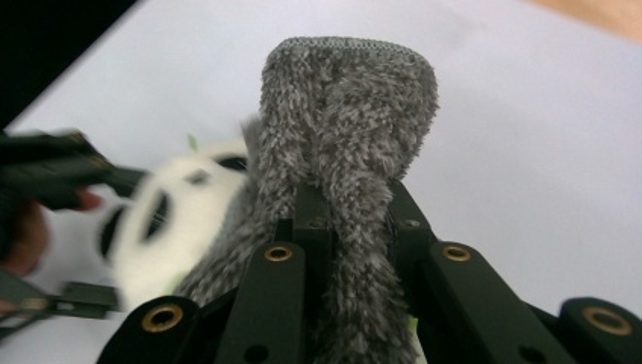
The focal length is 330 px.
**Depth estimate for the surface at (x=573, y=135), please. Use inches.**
8.6 inches

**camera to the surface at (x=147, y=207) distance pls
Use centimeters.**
17.3 centimeters

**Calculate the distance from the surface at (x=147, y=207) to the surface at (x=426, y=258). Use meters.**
0.152 meters

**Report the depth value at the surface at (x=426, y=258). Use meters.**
0.074 meters

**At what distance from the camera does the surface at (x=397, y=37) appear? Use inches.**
11.0 inches

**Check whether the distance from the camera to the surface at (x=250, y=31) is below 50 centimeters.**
yes

